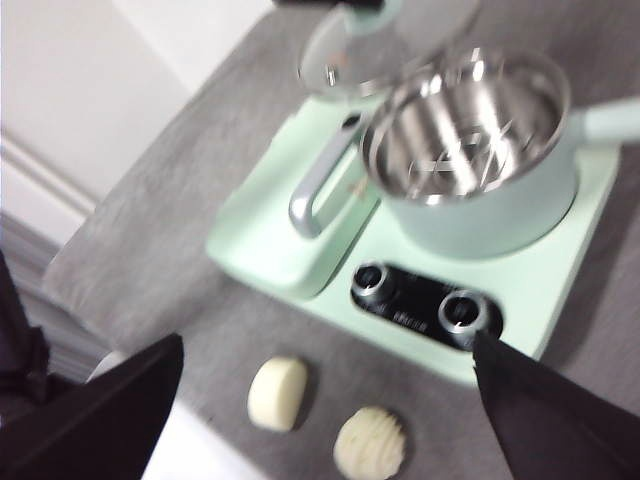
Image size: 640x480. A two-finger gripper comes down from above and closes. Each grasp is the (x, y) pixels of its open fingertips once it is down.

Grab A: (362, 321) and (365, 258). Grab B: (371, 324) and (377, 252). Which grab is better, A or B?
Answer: A

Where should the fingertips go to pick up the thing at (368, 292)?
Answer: [[342, 279], [413, 296]]

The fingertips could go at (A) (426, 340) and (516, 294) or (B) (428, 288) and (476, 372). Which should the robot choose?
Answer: A

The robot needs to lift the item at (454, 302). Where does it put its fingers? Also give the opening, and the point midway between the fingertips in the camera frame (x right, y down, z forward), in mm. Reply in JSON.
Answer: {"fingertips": [[431, 330], [510, 304]], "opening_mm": 60, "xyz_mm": [105, 59, 333]}

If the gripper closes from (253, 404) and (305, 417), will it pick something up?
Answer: Yes

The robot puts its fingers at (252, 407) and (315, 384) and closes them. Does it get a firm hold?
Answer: Yes

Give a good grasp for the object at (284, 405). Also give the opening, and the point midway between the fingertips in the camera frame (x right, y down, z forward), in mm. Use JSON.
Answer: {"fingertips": [[273, 357], [299, 438]], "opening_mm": 88, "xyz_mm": [-40, 148, 428]}

